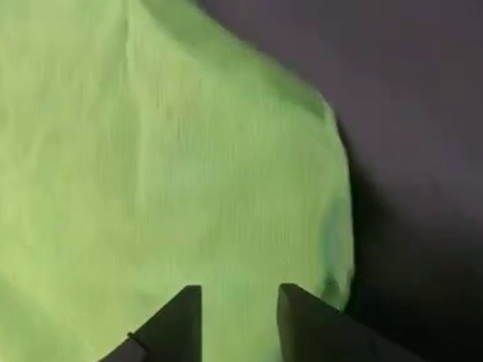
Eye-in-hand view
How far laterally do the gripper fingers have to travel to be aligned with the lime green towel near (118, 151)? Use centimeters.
4.8 cm to the left

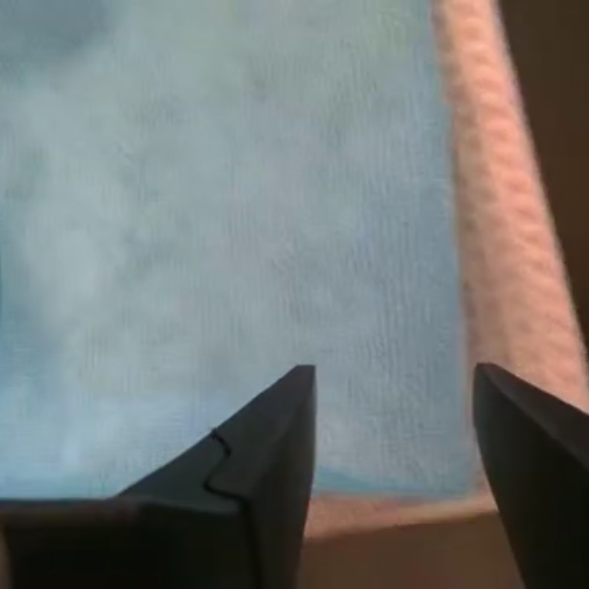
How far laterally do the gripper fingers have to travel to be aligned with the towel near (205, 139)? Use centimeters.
5.2 cm to the left

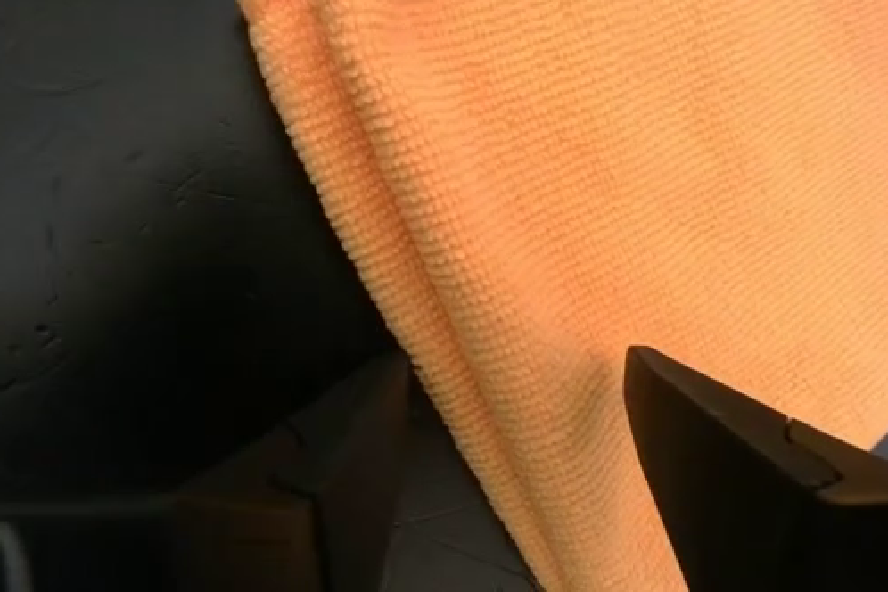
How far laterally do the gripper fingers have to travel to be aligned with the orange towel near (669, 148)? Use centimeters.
3.3 cm to the right

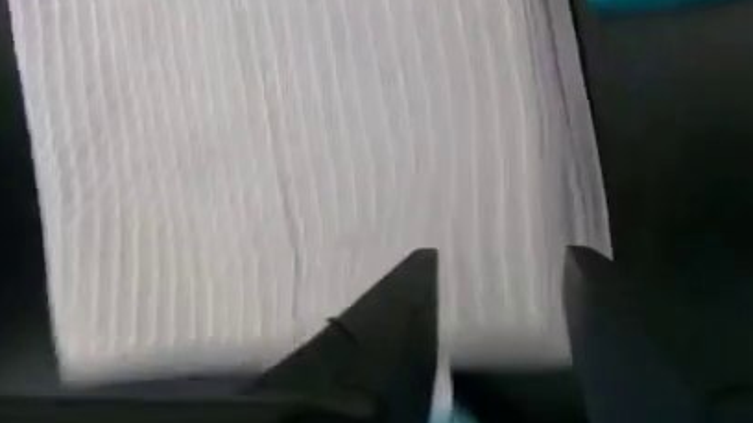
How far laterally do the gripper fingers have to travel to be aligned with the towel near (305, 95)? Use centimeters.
5.4 cm to the left

